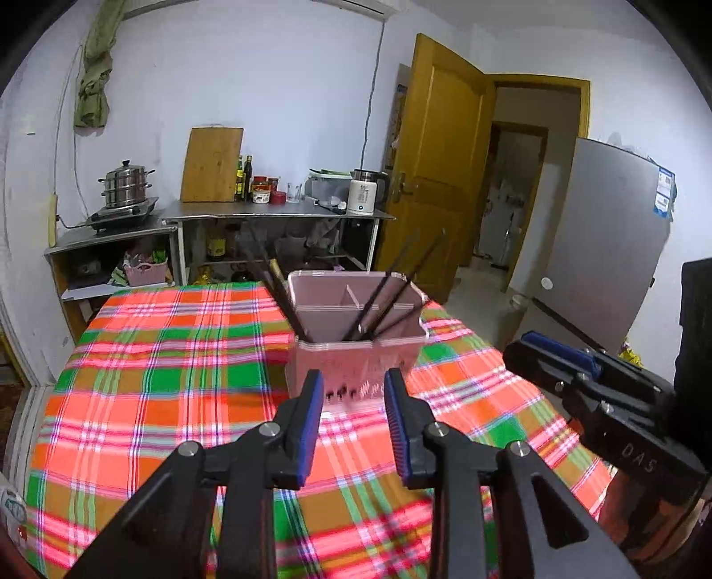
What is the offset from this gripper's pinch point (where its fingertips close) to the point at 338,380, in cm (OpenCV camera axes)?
(-1.4, 4.5, 15.8)

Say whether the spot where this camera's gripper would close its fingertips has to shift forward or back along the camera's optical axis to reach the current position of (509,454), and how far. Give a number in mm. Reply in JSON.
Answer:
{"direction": "back", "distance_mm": 71}

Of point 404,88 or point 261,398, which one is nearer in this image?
point 261,398

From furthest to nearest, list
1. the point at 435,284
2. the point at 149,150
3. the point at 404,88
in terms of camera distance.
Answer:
the point at 435,284
the point at 404,88
the point at 149,150

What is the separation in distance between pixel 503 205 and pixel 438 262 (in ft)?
7.599

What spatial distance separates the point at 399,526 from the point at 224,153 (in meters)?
1.649

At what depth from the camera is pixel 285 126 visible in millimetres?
1338

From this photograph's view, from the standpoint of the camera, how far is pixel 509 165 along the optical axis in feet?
9.401

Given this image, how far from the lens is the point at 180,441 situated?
225 millimetres

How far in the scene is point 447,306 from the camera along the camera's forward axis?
2.258 meters

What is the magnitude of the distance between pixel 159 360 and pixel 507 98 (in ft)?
12.406

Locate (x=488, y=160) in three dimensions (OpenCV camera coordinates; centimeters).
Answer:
(170.8, -182.5, 276.3)

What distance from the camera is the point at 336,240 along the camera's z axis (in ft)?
5.539

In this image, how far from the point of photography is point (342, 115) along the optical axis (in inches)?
56.77

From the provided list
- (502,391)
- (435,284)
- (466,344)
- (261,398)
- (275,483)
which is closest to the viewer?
(275,483)

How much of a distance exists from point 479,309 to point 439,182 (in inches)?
49.87

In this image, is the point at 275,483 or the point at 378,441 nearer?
the point at 275,483

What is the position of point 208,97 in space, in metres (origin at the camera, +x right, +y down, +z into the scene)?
(-0.803, -1.164, 1.032)

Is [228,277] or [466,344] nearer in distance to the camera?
[466,344]

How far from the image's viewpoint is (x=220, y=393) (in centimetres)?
29.5

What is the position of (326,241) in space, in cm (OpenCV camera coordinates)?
(-15.7, -39.9, 165.0)

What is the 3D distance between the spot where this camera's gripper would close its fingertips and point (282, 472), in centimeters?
7.0

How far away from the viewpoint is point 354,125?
1.511m

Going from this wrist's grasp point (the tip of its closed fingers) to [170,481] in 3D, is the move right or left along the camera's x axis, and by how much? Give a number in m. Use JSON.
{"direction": "left", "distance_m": 0.049}

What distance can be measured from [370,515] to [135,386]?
319 mm

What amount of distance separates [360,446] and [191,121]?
1681 mm

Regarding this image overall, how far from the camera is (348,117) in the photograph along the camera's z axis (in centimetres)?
146.1
